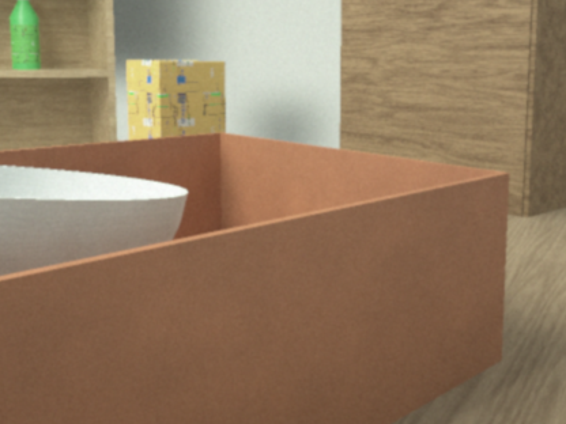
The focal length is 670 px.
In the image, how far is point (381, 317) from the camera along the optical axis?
339mm

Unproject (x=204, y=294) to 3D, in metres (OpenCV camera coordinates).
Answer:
(-0.029, 0.031, 0.266)

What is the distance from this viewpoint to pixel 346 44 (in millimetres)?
998

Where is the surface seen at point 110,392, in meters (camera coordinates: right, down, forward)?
(-0.059, 0.062, 0.247)

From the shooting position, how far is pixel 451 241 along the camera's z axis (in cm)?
36.8

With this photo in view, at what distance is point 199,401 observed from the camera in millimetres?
273

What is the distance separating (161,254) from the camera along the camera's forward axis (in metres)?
0.25

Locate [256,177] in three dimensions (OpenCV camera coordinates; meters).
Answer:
(-0.022, -0.030, 0.584)

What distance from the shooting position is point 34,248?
26.2 cm

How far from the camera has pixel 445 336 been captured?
0.38 meters

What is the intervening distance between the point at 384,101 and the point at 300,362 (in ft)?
2.29

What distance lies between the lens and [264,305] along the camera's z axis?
0.940ft

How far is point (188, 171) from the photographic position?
1.972ft
